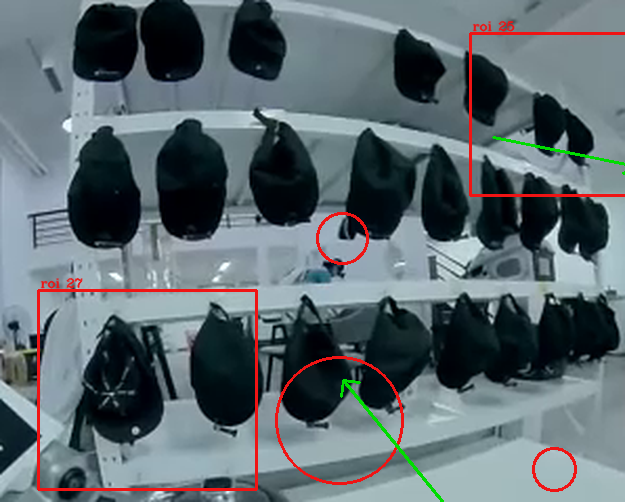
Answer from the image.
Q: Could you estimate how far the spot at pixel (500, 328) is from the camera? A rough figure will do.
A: 873 millimeters
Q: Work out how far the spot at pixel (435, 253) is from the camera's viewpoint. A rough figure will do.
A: 4230 millimeters
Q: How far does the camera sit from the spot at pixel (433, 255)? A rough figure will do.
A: 4189 millimeters
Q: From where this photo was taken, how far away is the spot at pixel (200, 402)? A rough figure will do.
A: 535 millimeters
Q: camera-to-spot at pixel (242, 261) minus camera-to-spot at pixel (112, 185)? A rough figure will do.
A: 4860 millimeters
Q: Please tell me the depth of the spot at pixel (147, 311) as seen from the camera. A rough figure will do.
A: 564 millimeters
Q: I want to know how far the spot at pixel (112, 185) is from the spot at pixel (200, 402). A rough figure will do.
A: 448 millimeters
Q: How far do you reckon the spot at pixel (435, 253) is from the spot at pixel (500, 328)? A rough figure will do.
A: 3518 millimeters
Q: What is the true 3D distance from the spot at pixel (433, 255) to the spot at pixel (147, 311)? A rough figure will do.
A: 4074 millimeters
